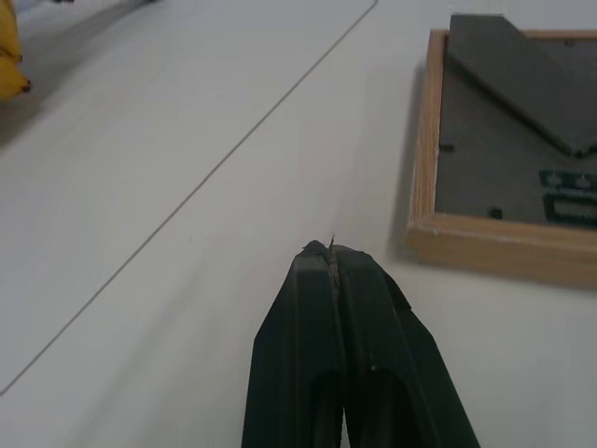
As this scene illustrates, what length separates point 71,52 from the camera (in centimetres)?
33.6

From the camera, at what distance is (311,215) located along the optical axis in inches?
6.93

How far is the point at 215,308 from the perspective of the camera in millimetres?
150

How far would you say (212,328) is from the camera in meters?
0.145

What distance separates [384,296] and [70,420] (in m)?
0.125

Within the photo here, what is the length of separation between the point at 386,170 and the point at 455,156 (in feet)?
0.139

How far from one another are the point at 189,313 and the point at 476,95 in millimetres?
167

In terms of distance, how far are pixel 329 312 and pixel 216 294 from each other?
0.097 metres

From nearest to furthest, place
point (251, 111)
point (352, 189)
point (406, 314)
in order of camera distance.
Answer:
1. point (406, 314)
2. point (352, 189)
3. point (251, 111)

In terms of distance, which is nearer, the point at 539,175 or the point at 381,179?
the point at 539,175

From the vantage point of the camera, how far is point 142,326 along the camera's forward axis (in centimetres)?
14.9

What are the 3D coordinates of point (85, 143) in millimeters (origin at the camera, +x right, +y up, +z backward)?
(-138, 56, -239)

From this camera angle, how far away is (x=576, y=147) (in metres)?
0.145

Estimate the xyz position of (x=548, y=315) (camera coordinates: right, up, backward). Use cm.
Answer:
(9.2, -3.2, -13.3)

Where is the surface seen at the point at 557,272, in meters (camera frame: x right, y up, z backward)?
(0.095, -0.016, -0.132)

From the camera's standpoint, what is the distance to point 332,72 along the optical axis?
10.18 inches

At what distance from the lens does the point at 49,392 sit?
0.136 m

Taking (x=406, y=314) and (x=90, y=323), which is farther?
(x=90, y=323)

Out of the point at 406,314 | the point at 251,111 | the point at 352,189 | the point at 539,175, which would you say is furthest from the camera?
the point at 251,111

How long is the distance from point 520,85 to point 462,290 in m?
0.105

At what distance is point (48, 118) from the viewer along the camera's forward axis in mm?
265

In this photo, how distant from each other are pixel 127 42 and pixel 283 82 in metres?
0.181

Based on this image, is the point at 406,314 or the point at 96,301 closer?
the point at 406,314
